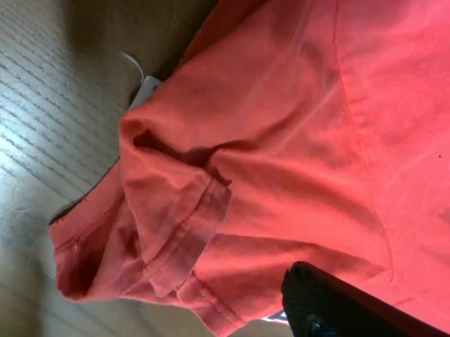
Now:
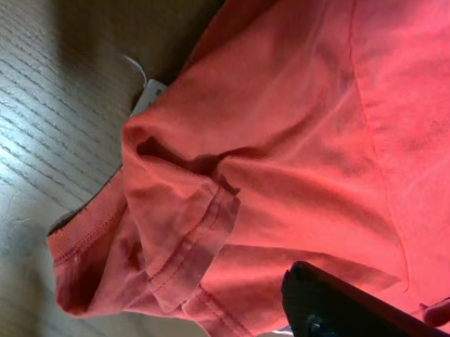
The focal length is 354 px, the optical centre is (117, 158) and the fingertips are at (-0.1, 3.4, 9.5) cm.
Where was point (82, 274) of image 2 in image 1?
[82, 262]
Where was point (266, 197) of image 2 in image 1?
[256, 189]
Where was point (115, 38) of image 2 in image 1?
[114, 37]
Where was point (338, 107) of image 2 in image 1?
[324, 103]
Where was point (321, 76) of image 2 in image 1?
[307, 73]
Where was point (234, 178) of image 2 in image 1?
[226, 170]
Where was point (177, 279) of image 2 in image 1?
[171, 264]
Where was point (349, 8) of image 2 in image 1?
[333, 9]
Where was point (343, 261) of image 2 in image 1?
[330, 251]
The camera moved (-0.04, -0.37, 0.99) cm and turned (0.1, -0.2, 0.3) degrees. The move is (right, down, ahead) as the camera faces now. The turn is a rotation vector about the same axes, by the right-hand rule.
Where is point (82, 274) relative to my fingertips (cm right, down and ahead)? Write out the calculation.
Same point in image 1: (82, 262)
Lens distortion: small
Corrected for the turn = (82, 262) rotated by (-0.1, 0.2, -0.3) degrees = (84, 263)
Shift in y = 263 - 274 = -11 px
Pixels from centre = 263 - 158 = 105 px
Depth = (focal length × move down - pixels from centre × move ahead) / shift = (354 × (-0.37) - 105 × 0.99) / (-11) = (-130.98 - 103.95) / (-11) = -234.93 / (-11) = 21.4 cm
Right of the camera = (x - centre x) × depth / focal length = (82 - 117) × 21.4 / 354 = -2.1 cm
Down from the camera = (y - centre y) × depth / focal length = (274 - 158) × 21.4 / 354 = 7.0 cm
Offset = (right, down, depth) - fingertips = (-2.1, 7.0, 21.4) - (-0.1, 3.4, 9.5) = (-2.0, 3.6, 11.9) cm
Between the fingers? no
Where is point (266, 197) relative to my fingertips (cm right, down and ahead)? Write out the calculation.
Same point in image 1: (256, 189)
Lens distortion: small
Corrected for the turn = (256, 189) rotated by (-0.1, 0.2, -0.3) degrees = (258, 189)
Shift in x = 258 - 266 = -8 px, too small to triangulate
Depth ≈ 18.5 cm
Right of the camera = (x - centre x) × depth / focal length = (266 - 117) × 18.5 / 354 = 7.8 cm
Down from the camera = (y - centre y) × depth / focal length = (197 - 158) × 18.5 / 354 = 2.0 cm
Offset = (right, down, depth) - fingertips = (7.8, 2.0, 18.5) - (-0.1, 3.4, 9.5) = (7.9, -1.4, 9.0) cm
Between the fingers? no
